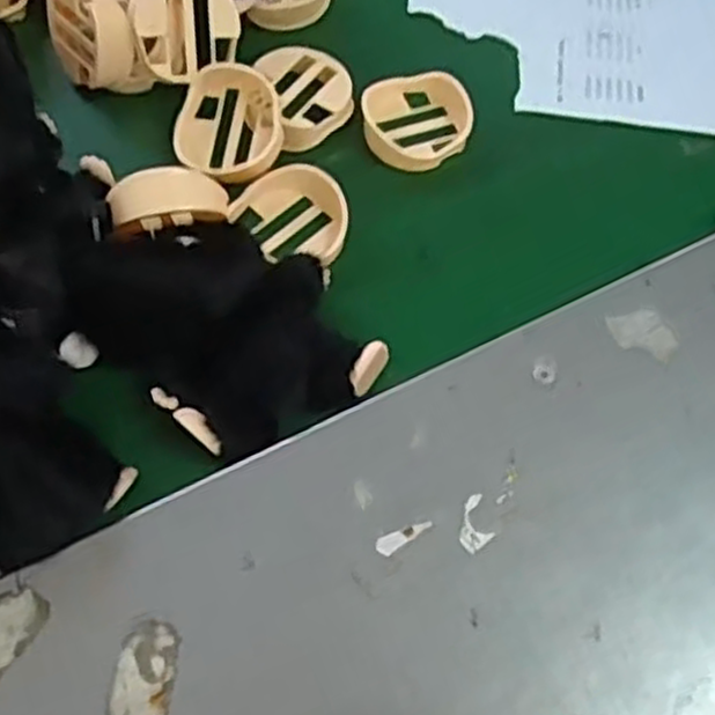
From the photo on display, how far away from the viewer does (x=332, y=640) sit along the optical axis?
1.035 feet

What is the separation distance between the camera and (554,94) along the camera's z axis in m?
0.48

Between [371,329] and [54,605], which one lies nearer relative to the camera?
[54,605]

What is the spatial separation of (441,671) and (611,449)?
0.12m

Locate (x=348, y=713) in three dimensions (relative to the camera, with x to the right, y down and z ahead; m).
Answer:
(-0.003, 0.127, 0.303)

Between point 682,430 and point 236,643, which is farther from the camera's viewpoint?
point 682,430

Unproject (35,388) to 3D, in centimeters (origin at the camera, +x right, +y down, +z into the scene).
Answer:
(-12.6, 1.2, 33.8)

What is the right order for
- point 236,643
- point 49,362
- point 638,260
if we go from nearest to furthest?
point 236,643 < point 49,362 < point 638,260

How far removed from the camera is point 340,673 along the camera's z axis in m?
0.31

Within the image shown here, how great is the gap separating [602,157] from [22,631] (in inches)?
14.21

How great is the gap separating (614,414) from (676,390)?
0.03 meters

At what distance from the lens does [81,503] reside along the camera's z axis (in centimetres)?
34.0

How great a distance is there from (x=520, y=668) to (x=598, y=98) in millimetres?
318

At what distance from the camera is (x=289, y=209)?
43.8 cm

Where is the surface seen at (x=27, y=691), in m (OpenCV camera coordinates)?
(-0.120, 0.121, 0.310)

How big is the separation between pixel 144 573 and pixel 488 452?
146 mm

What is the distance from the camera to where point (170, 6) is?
1.454 feet

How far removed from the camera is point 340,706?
0.30m

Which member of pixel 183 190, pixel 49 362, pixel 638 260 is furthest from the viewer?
pixel 638 260

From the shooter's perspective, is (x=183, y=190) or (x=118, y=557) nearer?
(x=118, y=557)

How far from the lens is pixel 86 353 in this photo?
39.4 cm

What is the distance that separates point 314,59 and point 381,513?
0.835 feet

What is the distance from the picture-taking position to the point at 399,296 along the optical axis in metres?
0.41
